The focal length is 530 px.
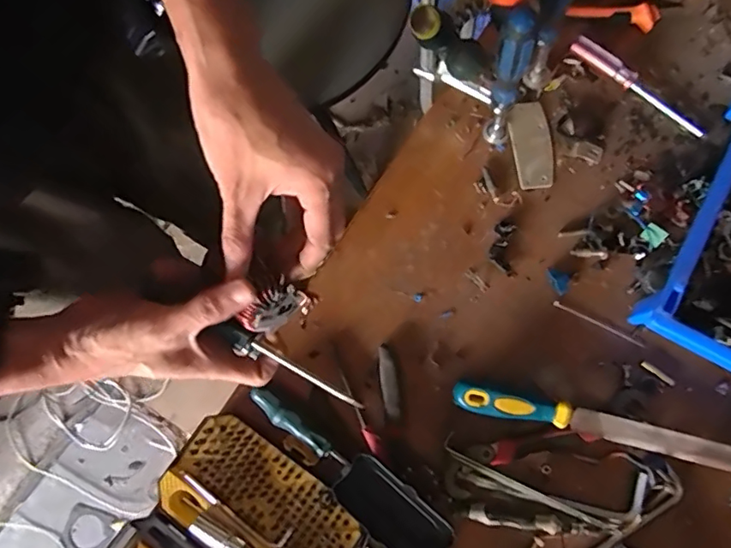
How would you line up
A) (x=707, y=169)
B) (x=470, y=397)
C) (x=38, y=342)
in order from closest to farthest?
(x=38, y=342), (x=470, y=397), (x=707, y=169)

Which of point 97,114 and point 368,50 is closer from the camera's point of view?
point 97,114

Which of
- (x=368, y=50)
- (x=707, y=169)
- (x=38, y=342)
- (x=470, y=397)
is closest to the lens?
(x=38, y=342)

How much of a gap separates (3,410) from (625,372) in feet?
4.515

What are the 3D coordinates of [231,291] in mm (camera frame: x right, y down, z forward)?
(-82, 11, 337)

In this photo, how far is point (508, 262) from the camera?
0.542m

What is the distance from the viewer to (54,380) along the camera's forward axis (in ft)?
1.136

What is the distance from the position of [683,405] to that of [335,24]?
0.947 meters

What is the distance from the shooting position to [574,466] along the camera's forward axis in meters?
0.489

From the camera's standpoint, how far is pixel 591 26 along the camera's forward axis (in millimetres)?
616

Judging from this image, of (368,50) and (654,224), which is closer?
(654,224)

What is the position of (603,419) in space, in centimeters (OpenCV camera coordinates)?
(22.1, 13.5, 47.6)

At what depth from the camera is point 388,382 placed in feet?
1.715

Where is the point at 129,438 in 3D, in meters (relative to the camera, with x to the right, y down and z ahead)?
(-0.544, 0.383, 1.277)

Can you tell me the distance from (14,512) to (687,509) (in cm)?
138.4

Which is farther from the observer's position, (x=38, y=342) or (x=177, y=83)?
(x=177, y=83)

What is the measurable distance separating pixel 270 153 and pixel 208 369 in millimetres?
158

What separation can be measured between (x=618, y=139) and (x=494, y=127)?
5.42 inches

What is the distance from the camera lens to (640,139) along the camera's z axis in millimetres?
561

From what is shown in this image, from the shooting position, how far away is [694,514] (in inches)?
18.55

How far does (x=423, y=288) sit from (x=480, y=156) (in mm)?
164

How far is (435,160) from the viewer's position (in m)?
0.589

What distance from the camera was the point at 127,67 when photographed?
488 mm
